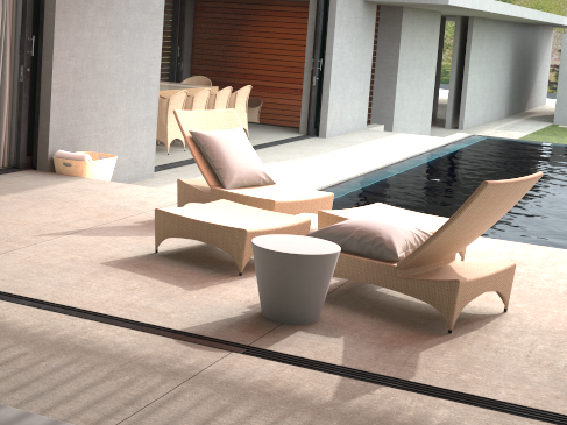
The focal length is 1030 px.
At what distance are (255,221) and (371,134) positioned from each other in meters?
12.1

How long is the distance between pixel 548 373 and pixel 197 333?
5.49 ft

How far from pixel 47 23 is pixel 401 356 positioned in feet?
18.8

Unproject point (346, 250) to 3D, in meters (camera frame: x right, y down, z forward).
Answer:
(0.35, 0.22, 5.99)

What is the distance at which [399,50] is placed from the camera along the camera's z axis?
20.9 metres

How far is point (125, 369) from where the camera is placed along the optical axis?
4486 mm

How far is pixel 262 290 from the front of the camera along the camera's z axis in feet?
18.1

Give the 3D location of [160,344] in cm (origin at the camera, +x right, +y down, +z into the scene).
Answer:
(-58, 62, 488)

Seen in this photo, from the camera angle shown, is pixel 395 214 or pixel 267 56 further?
pixel 267 56

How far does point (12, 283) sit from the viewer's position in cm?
573

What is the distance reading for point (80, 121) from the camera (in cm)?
1013

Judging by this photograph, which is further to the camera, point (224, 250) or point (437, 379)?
point (224, 250)

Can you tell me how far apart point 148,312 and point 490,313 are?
1.97 metres

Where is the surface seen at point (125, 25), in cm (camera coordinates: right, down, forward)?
(-167, -198, 1067)

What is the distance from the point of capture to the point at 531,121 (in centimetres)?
3288

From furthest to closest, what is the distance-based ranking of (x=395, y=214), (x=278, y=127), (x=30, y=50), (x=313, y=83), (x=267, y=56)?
(x=267, y=56), (x=278, y=127), (x=313, y=83), (x=30, y=50), (x=395, y=214)

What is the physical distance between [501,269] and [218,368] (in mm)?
2012

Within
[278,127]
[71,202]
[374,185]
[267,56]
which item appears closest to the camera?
[71,202]

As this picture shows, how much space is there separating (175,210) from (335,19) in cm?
1080

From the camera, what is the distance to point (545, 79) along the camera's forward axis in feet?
135

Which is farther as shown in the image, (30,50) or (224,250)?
(30,50)

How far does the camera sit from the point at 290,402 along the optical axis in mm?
4310

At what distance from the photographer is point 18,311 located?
5.16 m
